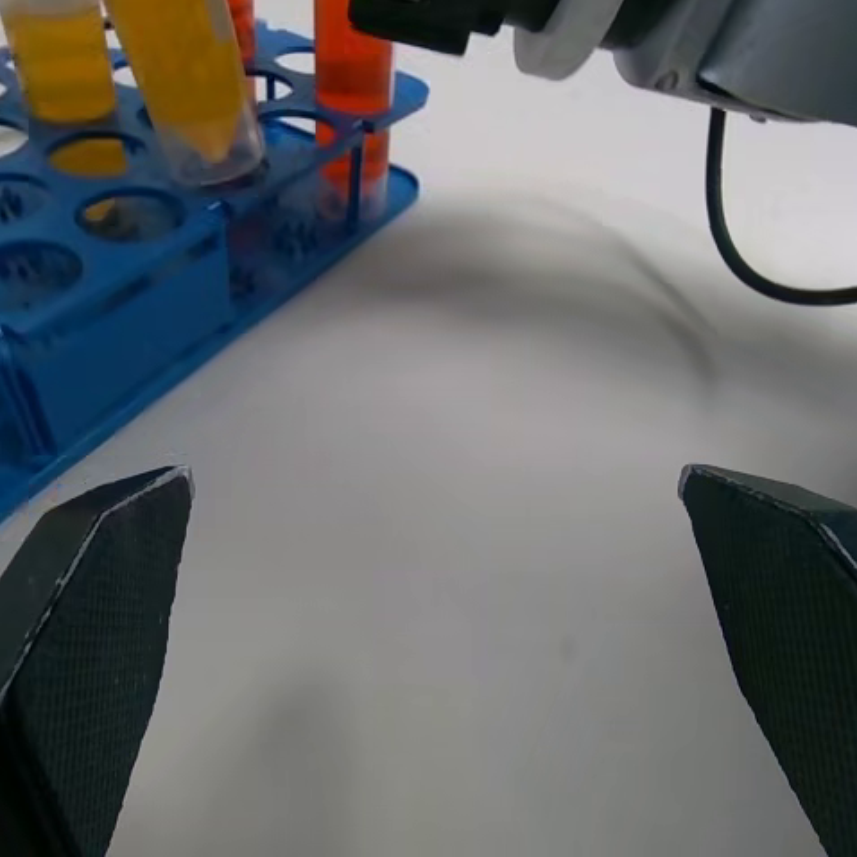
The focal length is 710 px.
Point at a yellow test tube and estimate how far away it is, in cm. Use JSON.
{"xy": [180, 42], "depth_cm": 17.3}
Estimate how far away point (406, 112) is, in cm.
24.8
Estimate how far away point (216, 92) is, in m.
0.186
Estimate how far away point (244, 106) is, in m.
0.195
